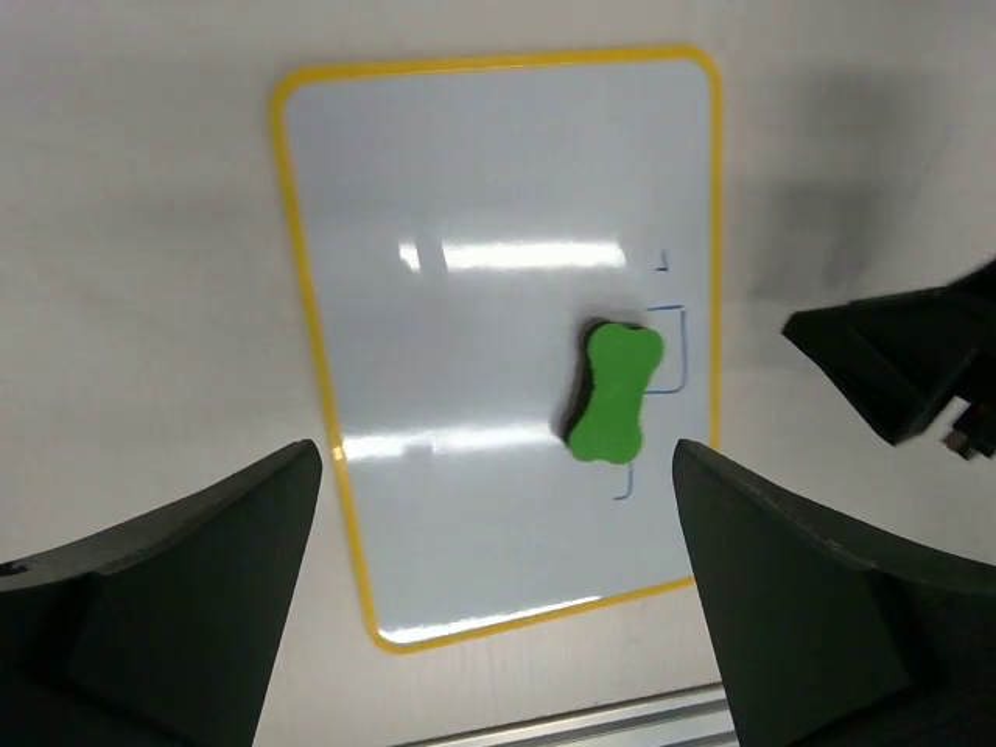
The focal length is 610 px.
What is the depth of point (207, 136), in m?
0.258
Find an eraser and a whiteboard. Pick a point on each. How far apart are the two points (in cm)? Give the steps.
Eraser: pixel (612, 394), depth ~ 30.9 cm
Whiteboard: pixel (467, 234), depth ~ 29.0 cm
Gap in the image plane ~ 10.5 cm
Depth gap = 30.9 - 29.0 = 1.9 cm
Distance = sqrt(gap in the image plane**2 + depth gap**2) = sqrt(10.5**2 + 1.9**2) = 10.7 cm
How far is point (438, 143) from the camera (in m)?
0.278
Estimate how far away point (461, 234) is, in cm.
28.9
